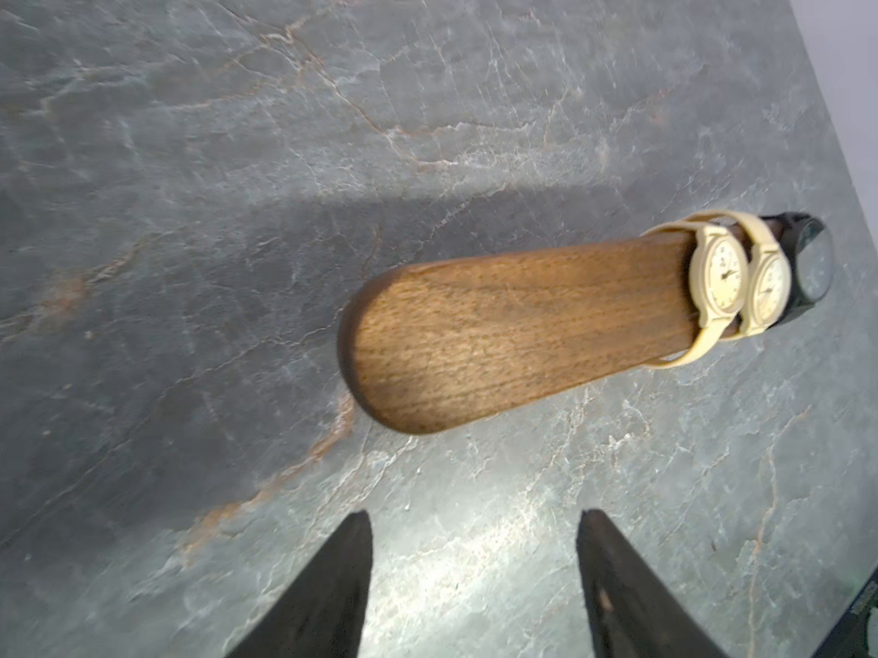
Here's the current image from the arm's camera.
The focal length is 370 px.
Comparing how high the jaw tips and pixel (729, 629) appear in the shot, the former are higher.
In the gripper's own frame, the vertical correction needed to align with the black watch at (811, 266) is 2.9 centimeters up.
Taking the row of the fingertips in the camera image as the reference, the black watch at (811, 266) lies above it.
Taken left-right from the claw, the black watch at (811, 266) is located 17.1 centimeters right.
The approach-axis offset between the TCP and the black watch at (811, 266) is 11.4 centimeters.
